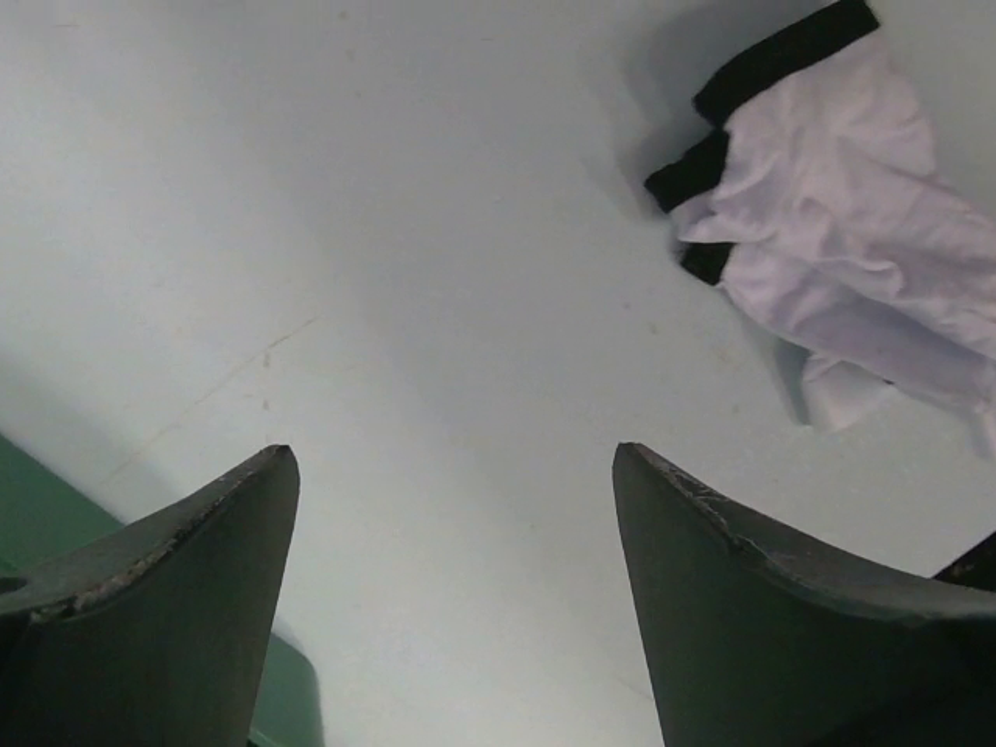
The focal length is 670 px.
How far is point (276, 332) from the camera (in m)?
0.283
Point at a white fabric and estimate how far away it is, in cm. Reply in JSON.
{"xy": [873, 273], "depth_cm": 29.8}
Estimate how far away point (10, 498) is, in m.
0.239
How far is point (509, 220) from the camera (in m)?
0.293
